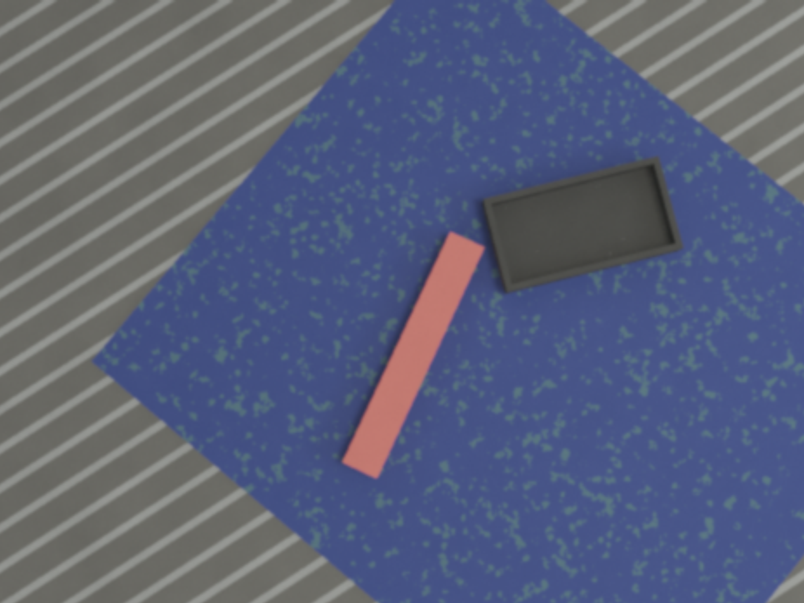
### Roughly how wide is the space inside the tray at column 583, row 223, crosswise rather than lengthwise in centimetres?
5.0 cm

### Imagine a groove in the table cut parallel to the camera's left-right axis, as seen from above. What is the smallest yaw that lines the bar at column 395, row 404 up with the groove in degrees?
65°

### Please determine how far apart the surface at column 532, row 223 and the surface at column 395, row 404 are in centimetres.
13.8 cm

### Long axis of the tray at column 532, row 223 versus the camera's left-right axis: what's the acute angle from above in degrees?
14°

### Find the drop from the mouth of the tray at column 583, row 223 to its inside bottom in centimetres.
1.0 cm

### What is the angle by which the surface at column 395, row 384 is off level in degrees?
0°

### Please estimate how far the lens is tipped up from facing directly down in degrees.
5°

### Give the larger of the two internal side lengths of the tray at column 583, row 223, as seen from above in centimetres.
10.1 cm

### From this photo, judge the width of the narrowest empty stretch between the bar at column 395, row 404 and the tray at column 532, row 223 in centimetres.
0.6 cm

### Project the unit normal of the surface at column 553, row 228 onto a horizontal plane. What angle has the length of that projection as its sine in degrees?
0°

